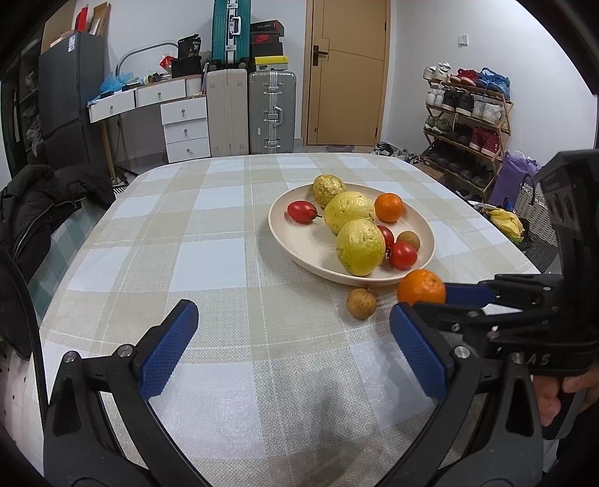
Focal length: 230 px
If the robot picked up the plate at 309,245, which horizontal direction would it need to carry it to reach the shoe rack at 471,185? right
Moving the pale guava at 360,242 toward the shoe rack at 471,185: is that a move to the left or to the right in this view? right
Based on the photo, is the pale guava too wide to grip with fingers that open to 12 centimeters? Nope.
